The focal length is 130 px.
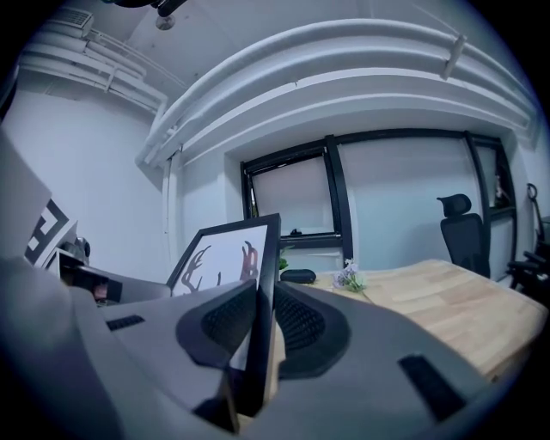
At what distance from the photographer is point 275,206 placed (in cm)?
133.8

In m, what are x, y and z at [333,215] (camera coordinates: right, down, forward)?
(0.571, -0.038, 1.101)

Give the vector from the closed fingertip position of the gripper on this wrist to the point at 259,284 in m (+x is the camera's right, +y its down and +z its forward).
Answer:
(-0.002, 0.009, 0.008)

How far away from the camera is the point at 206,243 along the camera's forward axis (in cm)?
16.6

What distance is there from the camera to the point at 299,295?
0.08 meters

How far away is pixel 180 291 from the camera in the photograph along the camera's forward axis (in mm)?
130

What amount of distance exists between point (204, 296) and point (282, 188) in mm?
1273

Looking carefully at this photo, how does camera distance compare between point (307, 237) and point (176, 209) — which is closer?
point (307, 237)

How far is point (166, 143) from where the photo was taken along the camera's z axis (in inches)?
39.73

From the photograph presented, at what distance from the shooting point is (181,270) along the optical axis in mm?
147

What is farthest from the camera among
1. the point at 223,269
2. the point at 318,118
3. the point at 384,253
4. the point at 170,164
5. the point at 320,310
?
the point at 170,164

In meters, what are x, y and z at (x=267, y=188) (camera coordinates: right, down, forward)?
(-0.020, -0.324, 1.340)

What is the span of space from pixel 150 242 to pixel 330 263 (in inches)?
77.01

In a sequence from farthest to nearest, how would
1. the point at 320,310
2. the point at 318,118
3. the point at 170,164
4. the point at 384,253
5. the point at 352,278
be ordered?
1. the point at 170,164
2. the point at 384,253
3. the point at 318,118
4. the point at 352,278
5. the point at 320,310

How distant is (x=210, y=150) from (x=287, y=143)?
764 mm

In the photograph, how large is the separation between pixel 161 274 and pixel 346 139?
2.46 meters

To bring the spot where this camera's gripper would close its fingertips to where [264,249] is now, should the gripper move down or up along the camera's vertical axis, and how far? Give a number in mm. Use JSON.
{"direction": "up", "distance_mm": 21}

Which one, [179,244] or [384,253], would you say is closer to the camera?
[384,253]

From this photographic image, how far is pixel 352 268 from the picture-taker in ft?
1.61

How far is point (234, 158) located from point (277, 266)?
1325 millimetres

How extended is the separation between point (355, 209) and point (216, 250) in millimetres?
1133

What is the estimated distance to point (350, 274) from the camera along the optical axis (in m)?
0.49

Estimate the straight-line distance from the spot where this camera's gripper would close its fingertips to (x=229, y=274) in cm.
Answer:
4.4

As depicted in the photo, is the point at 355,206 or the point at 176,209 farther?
the point at 176,209

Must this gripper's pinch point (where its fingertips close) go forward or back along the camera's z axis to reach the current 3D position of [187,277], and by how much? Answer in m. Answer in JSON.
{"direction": "forward", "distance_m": 0.033}

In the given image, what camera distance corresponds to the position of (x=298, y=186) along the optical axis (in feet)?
3.98

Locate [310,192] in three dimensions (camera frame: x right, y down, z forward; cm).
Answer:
(38.7, -25.1, 118.0)
